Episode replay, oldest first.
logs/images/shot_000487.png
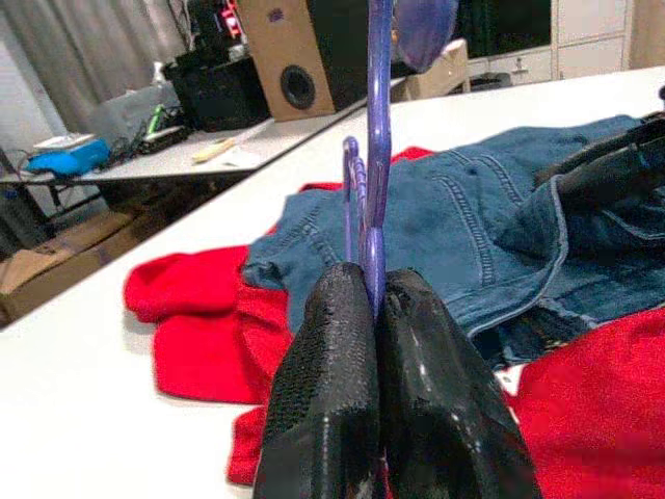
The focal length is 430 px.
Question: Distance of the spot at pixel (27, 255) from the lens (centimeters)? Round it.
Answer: 117 cm.

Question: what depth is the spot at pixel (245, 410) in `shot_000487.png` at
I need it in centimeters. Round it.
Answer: 28 cm.

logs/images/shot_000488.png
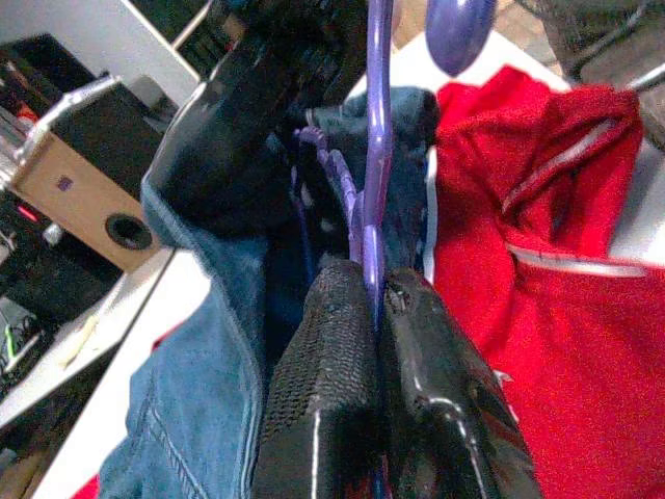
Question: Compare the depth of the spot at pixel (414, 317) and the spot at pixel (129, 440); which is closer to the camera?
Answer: The spot at pixel (414, 317).

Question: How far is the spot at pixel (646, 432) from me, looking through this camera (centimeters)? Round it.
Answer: 12 cm.

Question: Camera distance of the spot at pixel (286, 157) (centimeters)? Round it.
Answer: 20 cm.

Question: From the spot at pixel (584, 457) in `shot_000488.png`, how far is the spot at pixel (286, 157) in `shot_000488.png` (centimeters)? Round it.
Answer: 16 cm.

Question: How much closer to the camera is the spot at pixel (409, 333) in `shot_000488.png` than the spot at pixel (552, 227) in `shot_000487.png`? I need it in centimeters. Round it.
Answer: 18 cm.

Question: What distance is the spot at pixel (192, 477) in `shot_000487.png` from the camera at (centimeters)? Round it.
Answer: 25 cm.

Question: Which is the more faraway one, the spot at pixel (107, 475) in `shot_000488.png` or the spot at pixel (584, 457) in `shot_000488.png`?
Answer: The spot at pixel (107, 475) in `shot_000488.png`.

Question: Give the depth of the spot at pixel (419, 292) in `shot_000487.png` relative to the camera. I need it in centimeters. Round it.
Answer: 8 cm.

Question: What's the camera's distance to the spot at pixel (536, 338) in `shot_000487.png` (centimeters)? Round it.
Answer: 23 cm.

